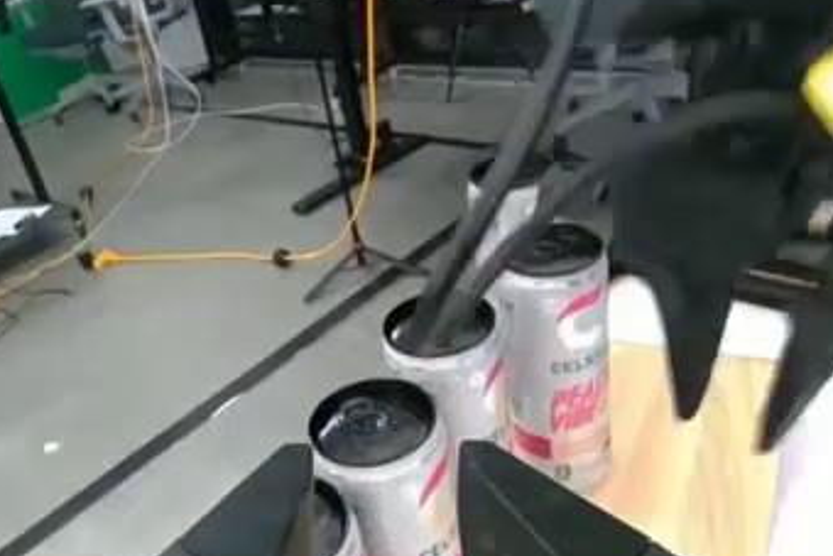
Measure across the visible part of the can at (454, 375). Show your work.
Physical span ≈ 5.2 cm
Endpoints: (398, 375), (503, 375)
Apparent span = 503 - 398 = 105 px
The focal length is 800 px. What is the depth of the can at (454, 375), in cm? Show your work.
Distance from the camera = focal length * physical span / apparent span = 800 * 5.2 / 105 = 39.6 cm
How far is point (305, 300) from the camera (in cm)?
251.3
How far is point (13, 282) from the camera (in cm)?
309.9
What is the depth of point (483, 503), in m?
0.091
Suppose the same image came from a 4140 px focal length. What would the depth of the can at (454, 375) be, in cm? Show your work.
Distance from the camera = focal length * physical span / apparent span = 4140 * 5.2 / 105 = 205.0 cm
